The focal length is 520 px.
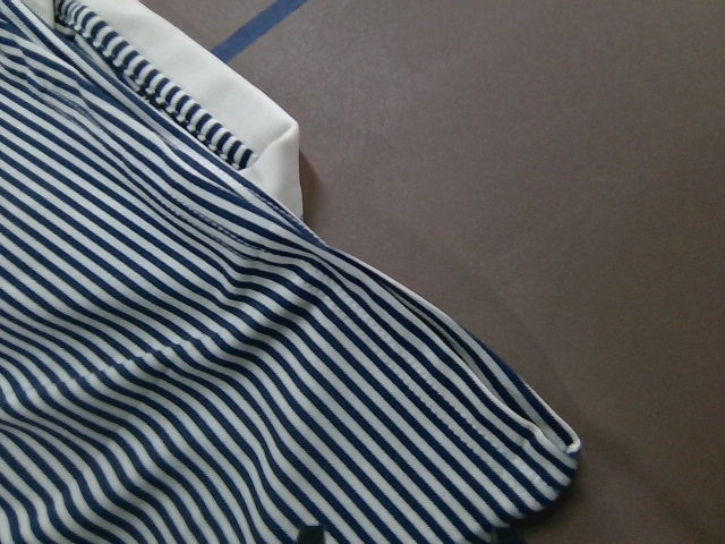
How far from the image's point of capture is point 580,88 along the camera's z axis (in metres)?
0.21

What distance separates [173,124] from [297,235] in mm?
75

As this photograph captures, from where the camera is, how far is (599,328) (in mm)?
185

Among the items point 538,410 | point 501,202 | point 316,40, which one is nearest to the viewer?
point 538,410

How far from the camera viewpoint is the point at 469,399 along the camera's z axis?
180mm

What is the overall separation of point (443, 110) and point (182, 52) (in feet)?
0.38

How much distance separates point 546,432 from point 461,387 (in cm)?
3.1

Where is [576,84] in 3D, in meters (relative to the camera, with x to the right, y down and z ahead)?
(0.084, -0.073, 0.207)

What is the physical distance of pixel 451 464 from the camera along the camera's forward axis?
17.7 cm

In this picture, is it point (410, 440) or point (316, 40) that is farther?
point (316, 40)

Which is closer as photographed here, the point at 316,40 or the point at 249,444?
the point at 249,444

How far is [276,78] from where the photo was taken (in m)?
0.23

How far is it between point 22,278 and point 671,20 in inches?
10.80

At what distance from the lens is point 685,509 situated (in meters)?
0.17

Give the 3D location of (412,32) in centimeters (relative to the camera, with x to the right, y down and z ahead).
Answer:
(2.1, -10.1, 22.1)

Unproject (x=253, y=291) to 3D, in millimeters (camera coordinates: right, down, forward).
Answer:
(-41, 8, 196)

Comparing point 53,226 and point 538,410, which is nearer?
point 538,410

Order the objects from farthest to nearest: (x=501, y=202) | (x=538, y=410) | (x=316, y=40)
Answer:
(x=316, y=40)
(x=501, y=202)
(x=538, y=410)

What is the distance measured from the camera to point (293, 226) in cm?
19.5

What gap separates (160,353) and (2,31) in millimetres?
165

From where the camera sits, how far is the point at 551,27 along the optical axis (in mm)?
213

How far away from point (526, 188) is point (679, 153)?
0.06m

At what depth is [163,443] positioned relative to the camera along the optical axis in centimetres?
19.1
